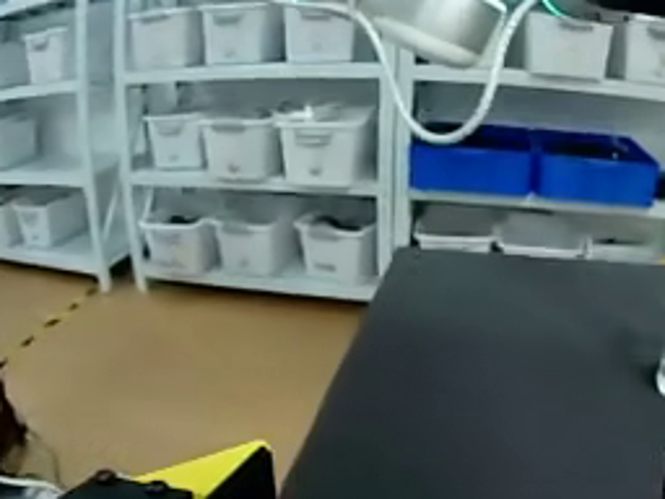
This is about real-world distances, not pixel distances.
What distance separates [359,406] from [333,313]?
177.9 cm

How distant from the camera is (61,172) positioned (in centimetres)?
244.2

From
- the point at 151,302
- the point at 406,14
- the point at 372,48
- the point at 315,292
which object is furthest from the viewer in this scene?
the point at 151,302

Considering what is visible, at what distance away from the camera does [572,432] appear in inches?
14.67

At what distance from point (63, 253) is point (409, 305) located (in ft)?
8.32

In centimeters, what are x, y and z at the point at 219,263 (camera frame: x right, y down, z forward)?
(-49.9, 5.9, 237.4)

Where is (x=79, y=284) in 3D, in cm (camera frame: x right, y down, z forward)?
(-130.4, 16.5, 257.6)

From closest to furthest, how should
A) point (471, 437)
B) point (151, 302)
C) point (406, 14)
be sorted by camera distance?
point (471, 437) → point (406, 14) → point (151, 302)

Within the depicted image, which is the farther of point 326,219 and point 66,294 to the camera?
point 66,294

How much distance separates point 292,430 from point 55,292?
1.64 m

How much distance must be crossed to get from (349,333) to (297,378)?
329 mm

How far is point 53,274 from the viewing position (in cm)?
273.3

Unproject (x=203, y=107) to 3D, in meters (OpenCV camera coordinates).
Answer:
(-0.640, -0.666, 2.540)

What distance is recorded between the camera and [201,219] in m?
2.23

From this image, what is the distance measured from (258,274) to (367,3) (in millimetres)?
1802

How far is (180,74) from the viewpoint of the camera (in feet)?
6.64

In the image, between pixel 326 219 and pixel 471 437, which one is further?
pixel 326 219

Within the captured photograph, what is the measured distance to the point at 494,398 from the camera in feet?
1.40

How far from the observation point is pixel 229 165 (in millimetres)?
2053

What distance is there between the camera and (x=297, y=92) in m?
2.36

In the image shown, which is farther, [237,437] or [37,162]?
[37,162]

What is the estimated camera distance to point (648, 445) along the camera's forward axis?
1.124ft

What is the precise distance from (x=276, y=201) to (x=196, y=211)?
45.4 cm
